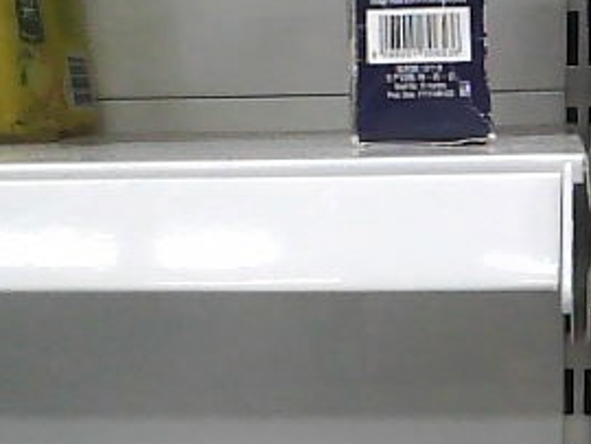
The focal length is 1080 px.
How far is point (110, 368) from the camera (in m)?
0.651
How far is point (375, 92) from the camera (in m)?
0.329
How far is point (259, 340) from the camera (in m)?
0.635
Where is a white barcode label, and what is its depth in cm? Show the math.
Pixel: (401, 36)
Endpoints: (368, 37), (468, 34)
Span in the image = √((468 - 368)² + (37 - 34)²) = 100 px
Real span ≈ 3.0 cm
Depth = focal length · real span / span in the image = 1080 · 3.0 / 100 = 32.4 cm
